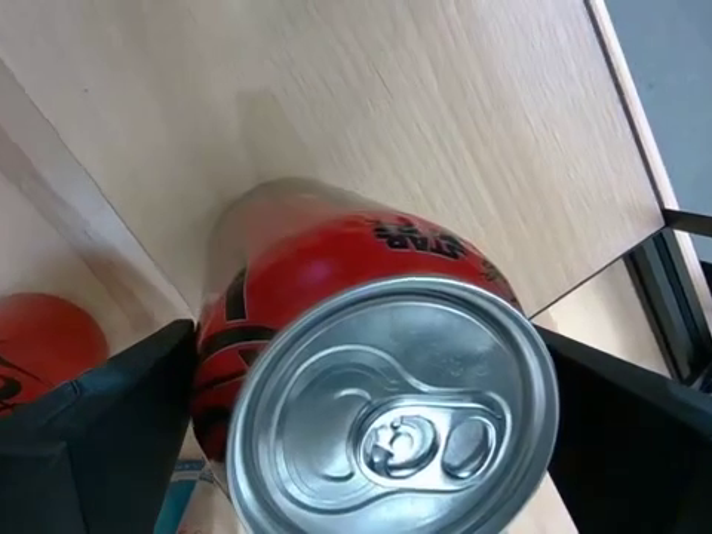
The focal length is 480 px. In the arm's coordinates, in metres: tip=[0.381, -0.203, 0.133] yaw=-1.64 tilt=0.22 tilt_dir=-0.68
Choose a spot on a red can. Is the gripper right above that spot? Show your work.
Red can: at (365, 371)
Where the gripper would land: (364, 345)
Gap right in the image ≈ -0.008 m
Gap up in the image ≈ 0.007 m (measured in the arm's xy plane; from this camera angle, the point appears below the landing spot)
Image right, in the arm's axes = (cos(yaw), sin(yaw)) = (cos(-1.64), sin(-1.64)) = (-0.069, -0.998)
Image up, in the arm's axes = (-sin(yaw), cos(yaw)) = (0.998, -0.069)
Move = gap right · image right + gap up · image up = -0.008 · (-0.069, -0.998) + 0.007 · (0.998, -0.069) = (0.008, 0.008) m
Goal = tip + move = (0.381, -0.203) + (0.008, 0.008) = (0.389, -0.195) m
Distance to move = √(0.008² + 0.008²) = 0.011 m
Lined up (within 0.02 m)? 0.011 < 0.02, so yes
